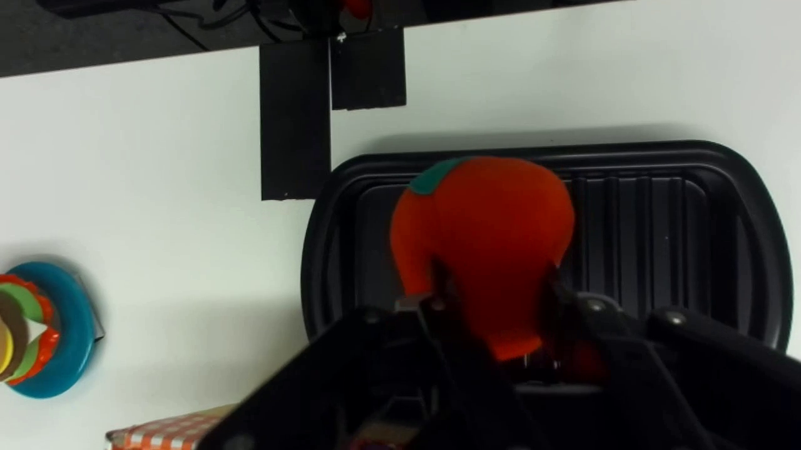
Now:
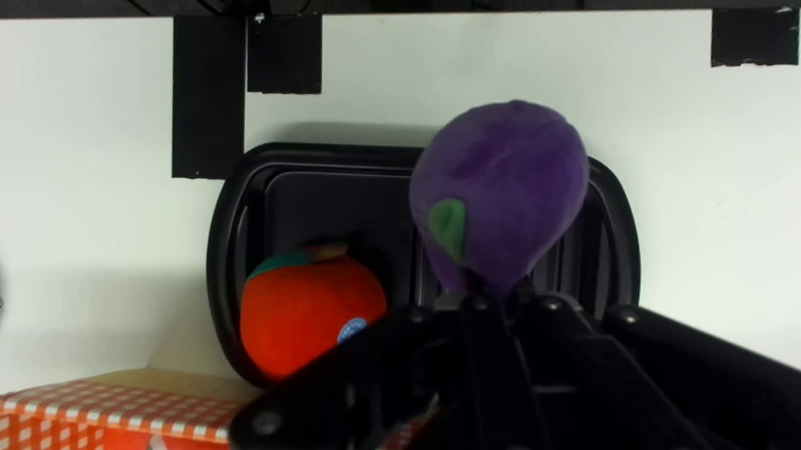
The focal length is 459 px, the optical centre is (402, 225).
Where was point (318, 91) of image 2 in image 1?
[402, 103]
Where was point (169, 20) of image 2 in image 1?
[255, 49]
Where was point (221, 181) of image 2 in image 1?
[311, 201]
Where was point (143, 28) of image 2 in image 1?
[228, 60]
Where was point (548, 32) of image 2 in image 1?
[647, 16]
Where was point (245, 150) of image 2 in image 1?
[332, 168]
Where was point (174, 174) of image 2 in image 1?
[263, 197]
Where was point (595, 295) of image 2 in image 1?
[736, 298]
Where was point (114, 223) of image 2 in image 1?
[208, 252]
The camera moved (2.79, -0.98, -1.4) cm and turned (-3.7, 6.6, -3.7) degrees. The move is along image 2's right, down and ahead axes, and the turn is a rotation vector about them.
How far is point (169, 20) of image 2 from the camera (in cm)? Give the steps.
In image 1: (255, 49)
Lens distortion: small
Corrected for the turn = (255, 49) rotated by (3.7, -6.6, 3.7) degrees = (203, -6)
Shift in x = 203 − 169 = 34 px
Pixels from centre = 203 − 402 = -199 px
Depth = (focal length × move right − pixels from centre × move ahead) / shift = (459 × 2.79 − (-199) × (-1.4)) / 34 = (1280.61 − 278.6) / 34 = 1002.01 / 34 = 29.5 cm
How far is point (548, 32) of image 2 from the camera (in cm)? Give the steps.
In image 1: (647, 16)
Lens distortion: small
Corrected for the turn = (647, 16) rotated by (3.7, -6.6, 3.7) degrees = (602, 6)
Shift in x = 602 − 548 = 54 px
Pixels from centre = 602 − 402 = 200 px
Depth = (focal length × move right − pixels from centre × move ahead) / shift = (459 × 2.79 − 200 × (-1.4)) / 54 = (1280.61 − (-280)) / 54 = 1560.61 / 54 = 28.9 cm
